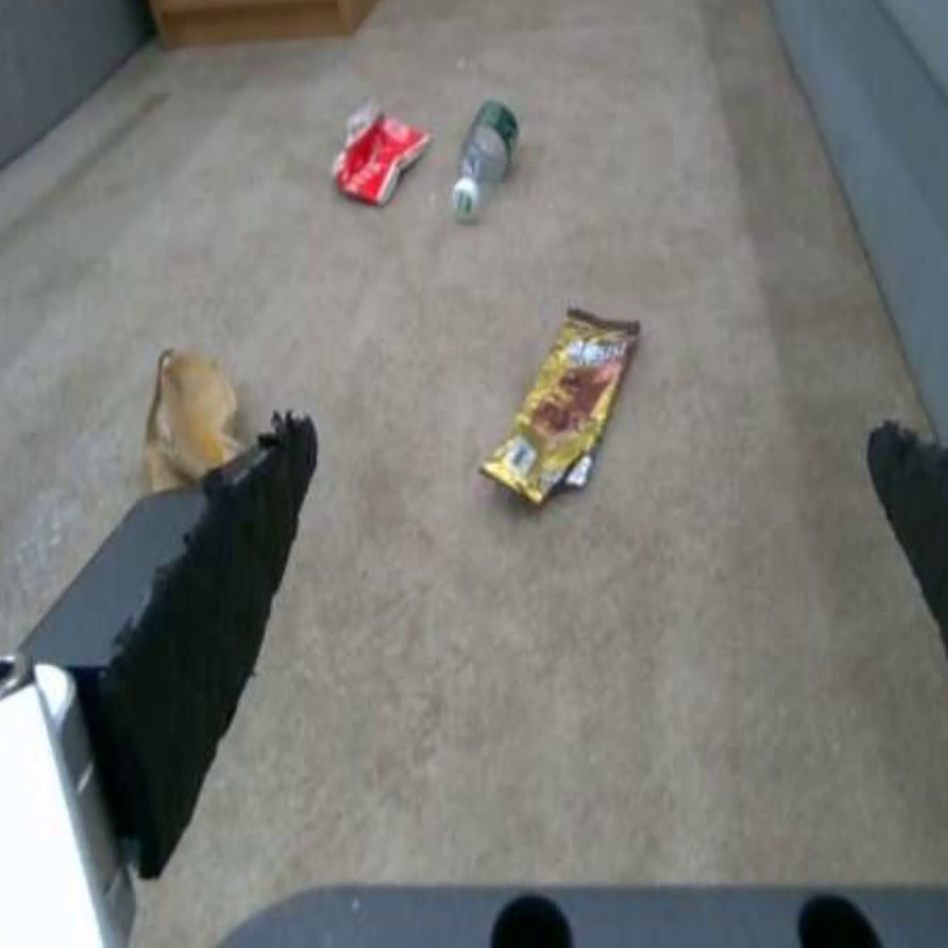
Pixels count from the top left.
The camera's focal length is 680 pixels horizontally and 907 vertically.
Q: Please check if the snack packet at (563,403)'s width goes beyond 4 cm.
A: yep
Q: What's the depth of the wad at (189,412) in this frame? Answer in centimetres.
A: I'd say 57.4 cm.
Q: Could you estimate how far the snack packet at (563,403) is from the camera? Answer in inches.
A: It's about 23.8 in away.
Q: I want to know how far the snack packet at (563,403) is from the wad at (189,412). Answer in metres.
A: Around 0.318 m, point to point.
